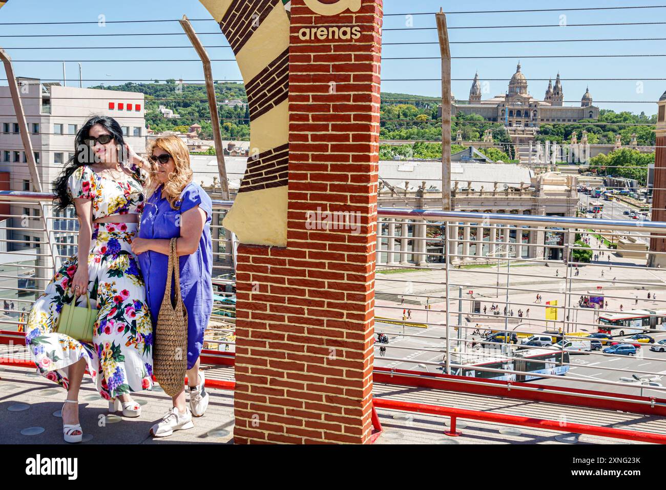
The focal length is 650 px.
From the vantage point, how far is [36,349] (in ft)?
13.2

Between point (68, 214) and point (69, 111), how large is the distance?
30.6 feet

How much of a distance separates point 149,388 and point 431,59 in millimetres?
3528

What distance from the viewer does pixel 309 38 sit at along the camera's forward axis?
3.77 meters

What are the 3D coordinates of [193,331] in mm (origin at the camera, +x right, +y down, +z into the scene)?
(-926, 576, 4289)

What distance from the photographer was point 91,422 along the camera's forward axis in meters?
4.58

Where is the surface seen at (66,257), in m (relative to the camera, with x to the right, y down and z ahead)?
(-2.55, 0.12, 6.18)

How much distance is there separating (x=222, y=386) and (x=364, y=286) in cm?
191

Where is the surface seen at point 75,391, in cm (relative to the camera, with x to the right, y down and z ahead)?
(-170, 97, 426)

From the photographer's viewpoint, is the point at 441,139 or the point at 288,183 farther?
the point at 441,139

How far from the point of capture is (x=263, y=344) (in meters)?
4.05

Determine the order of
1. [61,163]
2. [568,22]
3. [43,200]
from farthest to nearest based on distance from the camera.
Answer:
1. [61,163]
2. [568,22]
3. [43,200]

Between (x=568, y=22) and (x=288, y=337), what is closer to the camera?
(x=288, y=337)

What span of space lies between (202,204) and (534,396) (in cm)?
301

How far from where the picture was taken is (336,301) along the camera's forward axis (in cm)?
385

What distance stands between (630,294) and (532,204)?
64.6 ft

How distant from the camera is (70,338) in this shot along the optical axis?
4.15 metres

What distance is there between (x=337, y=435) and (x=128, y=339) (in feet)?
4.78

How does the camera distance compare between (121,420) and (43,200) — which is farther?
(43,200)

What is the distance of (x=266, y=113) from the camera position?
4.03 m

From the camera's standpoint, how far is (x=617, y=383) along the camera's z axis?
4234 millimetres

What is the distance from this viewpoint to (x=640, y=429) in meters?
4.62

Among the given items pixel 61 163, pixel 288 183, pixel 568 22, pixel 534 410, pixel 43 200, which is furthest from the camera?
pixel 61 163
